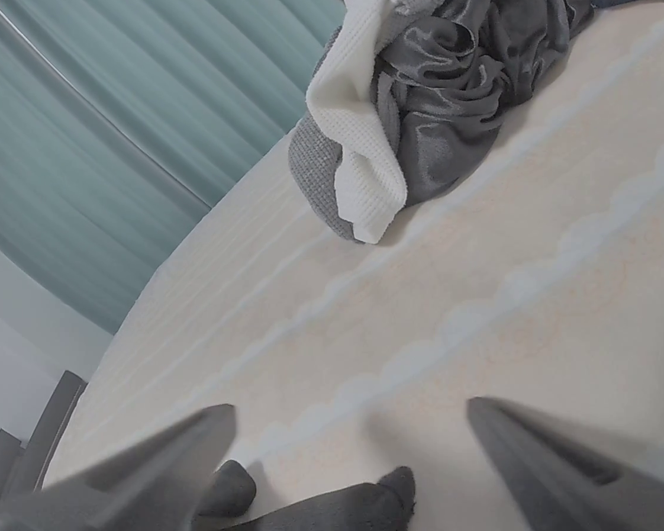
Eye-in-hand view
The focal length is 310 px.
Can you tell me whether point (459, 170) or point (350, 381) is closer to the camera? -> point (350, 381)
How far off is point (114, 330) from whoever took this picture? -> approximately 2282 millimeters
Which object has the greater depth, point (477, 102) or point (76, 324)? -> point (76, 324)
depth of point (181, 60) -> approximately 1170 millimeters
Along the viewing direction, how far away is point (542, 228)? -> approximately 112 millimeters
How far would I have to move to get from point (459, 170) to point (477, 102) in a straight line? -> approximately 40 millimeters
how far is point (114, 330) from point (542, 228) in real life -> approximately 2970 millimeters
